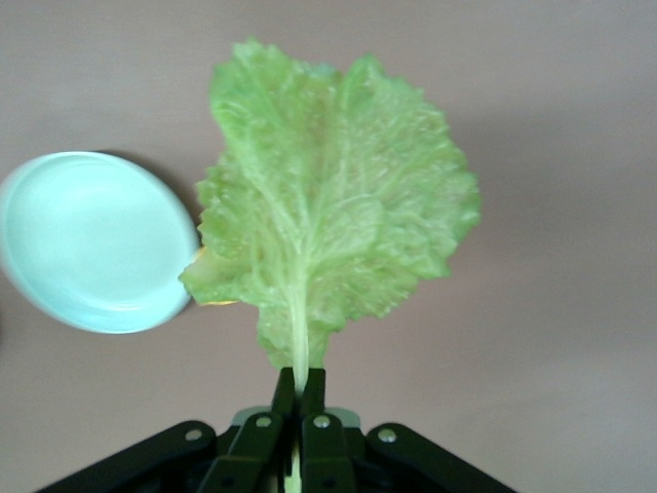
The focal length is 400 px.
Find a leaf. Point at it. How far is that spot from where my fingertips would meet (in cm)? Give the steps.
Where the fingertips would meet: at (304, 392), depth ≈ 16.4 cm
Leaf: at (334, 216), depth ≈ 15.7 cm
Forward = object depth − fingertip depth = 15.7 − 16.4 = -0.7 cm
Right of the fingertips ≈ 1.2 cm
Down from the fingertips ≈ -7.2 cm
Straight-line distance = √(forward² + right² + down²) = √((-0.7)² + 1.2² + (-7.2)²) = 7.3 cm
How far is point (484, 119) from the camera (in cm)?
38.4
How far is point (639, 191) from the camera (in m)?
0.410
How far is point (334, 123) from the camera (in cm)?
15.5
